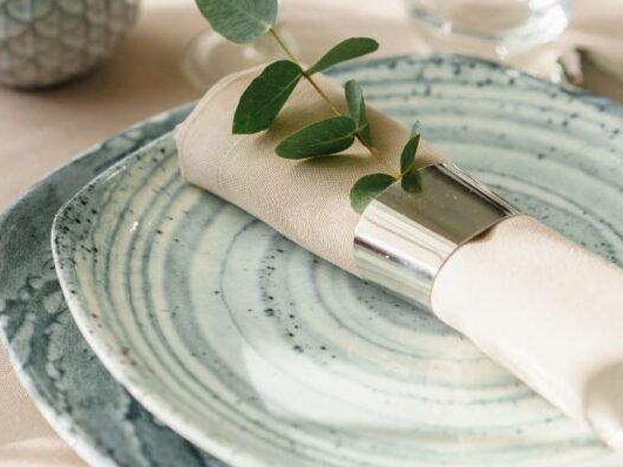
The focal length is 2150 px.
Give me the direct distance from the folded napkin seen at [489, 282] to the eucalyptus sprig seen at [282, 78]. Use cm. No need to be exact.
approximately 11 cm
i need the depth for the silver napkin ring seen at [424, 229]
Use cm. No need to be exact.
approximately 70 cm
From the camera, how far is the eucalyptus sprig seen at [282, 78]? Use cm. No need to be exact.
approximately 74 cm
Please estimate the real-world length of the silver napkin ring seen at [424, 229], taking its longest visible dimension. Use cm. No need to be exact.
approximately 5 cm
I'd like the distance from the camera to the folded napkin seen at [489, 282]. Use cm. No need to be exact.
approximately 68 cm
